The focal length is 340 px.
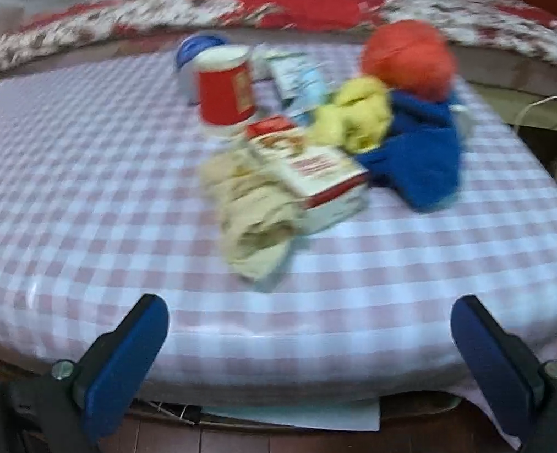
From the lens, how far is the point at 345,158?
0.777ft

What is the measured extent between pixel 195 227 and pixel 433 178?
0.18 meters

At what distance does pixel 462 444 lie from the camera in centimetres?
44.5

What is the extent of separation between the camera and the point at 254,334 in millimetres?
186

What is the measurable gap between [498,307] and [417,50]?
216 millimetres

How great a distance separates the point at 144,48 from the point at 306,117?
1.587ft

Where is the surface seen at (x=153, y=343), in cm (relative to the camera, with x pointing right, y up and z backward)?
(-4.2, -4.0, -10.4)

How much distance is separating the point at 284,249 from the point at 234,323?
0.06 m

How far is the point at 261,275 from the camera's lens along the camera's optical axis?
19.5 cm

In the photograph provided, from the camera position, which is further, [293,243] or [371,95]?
[371,95]

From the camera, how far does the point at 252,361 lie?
18.5 centimetres

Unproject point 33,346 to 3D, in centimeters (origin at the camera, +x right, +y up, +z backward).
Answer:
(-19.4, -9.7, -20.1)

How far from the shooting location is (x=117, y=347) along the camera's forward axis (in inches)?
3.30

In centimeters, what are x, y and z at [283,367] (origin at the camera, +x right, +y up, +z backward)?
(0.2, -8.3, -18.6)

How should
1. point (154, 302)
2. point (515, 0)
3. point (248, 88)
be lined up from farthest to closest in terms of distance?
point (515, 0) > point (248, 88) > point (154, 302)

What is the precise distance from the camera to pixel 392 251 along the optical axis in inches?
8.62

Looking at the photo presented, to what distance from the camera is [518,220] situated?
226 millimetres

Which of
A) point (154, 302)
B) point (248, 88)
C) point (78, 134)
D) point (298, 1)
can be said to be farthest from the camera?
point (298, 1)

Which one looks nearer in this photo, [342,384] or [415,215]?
[342,384]

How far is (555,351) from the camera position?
21.5cm

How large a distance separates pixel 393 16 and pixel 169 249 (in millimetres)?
585

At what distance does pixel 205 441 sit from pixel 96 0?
1335mm

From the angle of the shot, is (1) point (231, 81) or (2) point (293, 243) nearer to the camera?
(2) point (293, 243)
